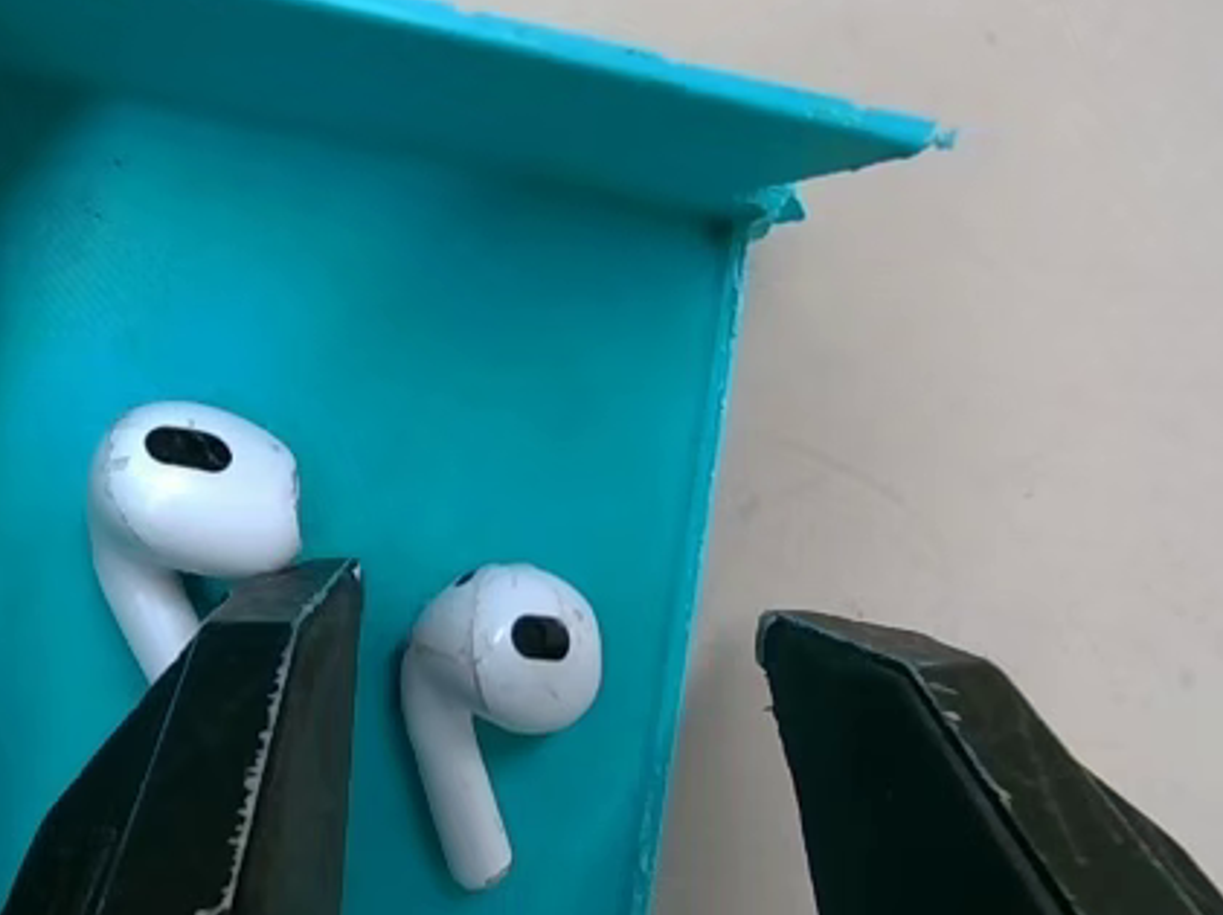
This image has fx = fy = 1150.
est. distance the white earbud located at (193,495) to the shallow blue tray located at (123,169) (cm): 3
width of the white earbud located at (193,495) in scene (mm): 20
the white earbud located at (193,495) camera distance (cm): 9
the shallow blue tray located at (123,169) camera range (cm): 10
